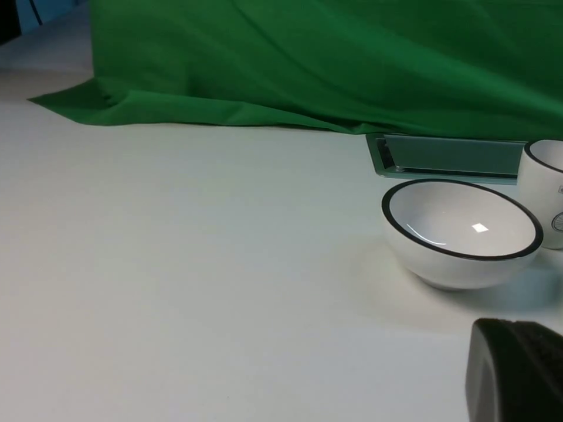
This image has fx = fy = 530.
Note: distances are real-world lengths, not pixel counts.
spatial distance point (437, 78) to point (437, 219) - 26.8 centimeters
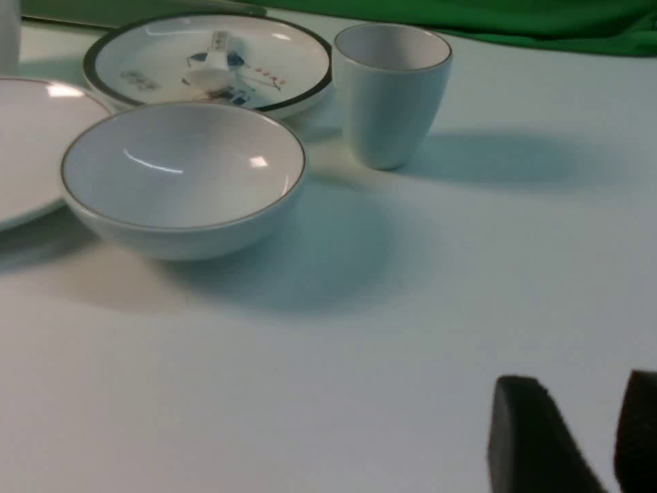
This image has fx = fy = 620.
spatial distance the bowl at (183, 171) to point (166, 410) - 17.3 centimeters
